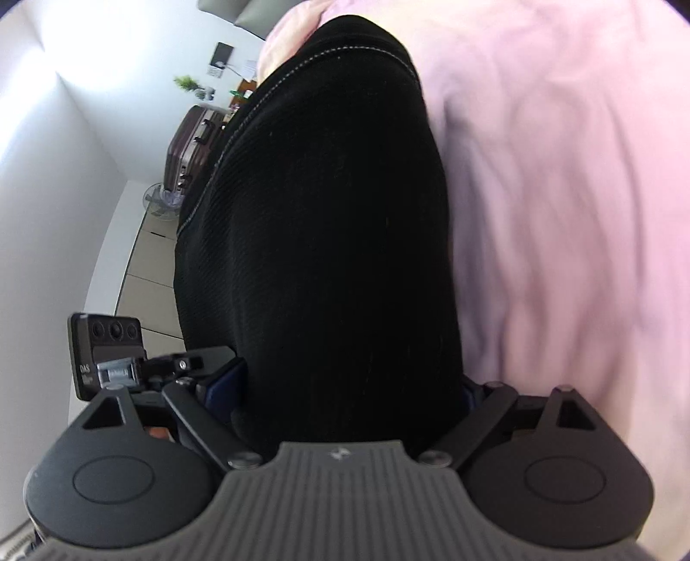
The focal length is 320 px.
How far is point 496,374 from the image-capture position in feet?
0.405

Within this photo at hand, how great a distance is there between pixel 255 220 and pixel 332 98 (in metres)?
0.057

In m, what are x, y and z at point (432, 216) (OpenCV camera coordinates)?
(0.033, -0.026, 0.113)

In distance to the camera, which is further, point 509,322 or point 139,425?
point 509,322

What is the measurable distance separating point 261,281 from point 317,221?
3.0 centimetres

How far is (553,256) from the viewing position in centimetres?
10.6

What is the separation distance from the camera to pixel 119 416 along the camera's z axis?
0.072 metres

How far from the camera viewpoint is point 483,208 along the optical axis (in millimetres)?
147

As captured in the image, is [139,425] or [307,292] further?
[307,292]

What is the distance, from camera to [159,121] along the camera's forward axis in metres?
1.803

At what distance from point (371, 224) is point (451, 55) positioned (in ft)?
0.636

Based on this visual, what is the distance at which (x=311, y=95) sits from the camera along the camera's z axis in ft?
0.368

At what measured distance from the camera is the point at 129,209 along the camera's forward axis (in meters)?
2.712

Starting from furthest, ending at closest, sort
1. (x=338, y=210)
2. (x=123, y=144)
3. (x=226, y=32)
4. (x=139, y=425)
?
1. (x=123, y=144)
2. (x=226, y=32)
3. (x=338, y=210)
4. (x=139, y=425)

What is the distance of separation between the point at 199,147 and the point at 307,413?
1.948 meters

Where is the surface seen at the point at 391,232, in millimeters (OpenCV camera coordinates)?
(16, -19, 105)

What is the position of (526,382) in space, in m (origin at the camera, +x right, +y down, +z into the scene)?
(0.072, 0.037, 0.109)

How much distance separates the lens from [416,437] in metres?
0.089

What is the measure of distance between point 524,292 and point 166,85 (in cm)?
215.2

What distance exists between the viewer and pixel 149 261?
281.7cm

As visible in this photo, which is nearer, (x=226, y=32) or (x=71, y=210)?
(x=226, y=32)

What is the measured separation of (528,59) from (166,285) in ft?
10.933

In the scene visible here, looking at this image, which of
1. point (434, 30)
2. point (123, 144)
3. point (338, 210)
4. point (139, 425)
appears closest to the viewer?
point (139, 425)
